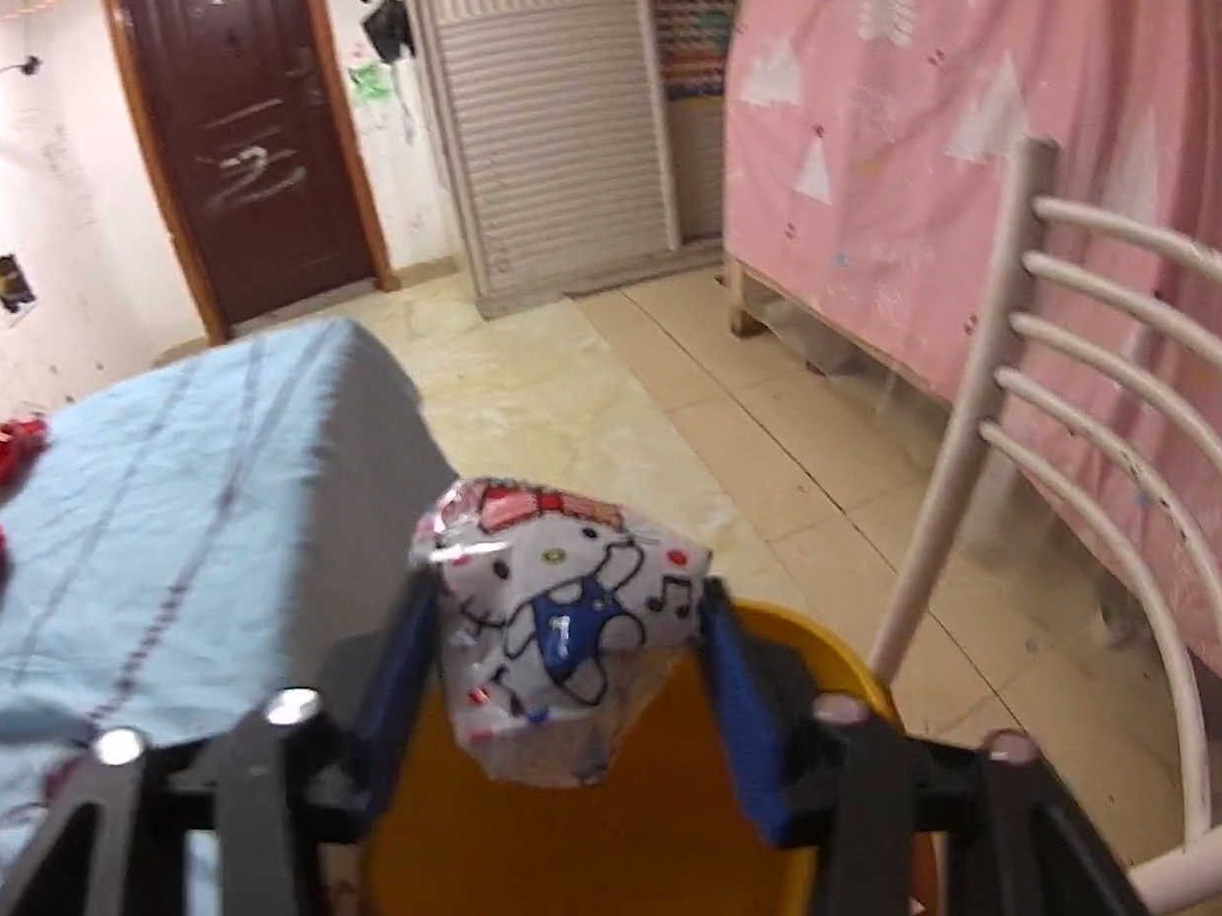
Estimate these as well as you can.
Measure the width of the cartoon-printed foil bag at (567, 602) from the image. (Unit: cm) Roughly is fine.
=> 4
